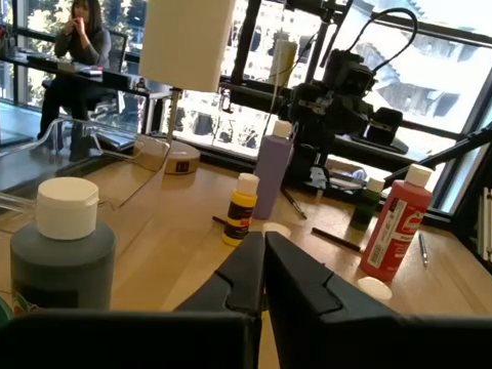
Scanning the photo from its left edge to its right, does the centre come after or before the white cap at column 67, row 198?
After
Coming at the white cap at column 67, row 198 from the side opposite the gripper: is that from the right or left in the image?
Left
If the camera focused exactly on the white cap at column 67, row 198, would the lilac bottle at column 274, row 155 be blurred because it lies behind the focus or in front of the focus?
Behind the focus
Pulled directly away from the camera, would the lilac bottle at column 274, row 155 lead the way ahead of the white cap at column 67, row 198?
Yes
